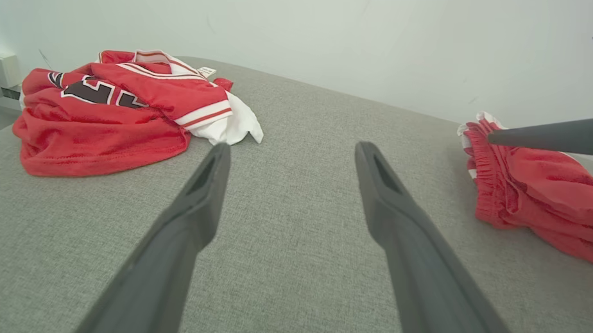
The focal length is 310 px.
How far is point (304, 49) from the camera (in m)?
0.645
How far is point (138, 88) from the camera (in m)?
0.312
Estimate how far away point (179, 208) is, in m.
0.078
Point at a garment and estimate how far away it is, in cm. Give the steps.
Location: (113, 115)
Opposite edges: (13, 131), (223, 87)
Size in pixels = √((223 − 13)² + (131 − 87)²) = 215 px
Real size ≈ 19.4 cm
Distance from the camera = focal length × real size ÷ size in pixels = 310 × 19.4 ÷ 215 = 28.0 cm
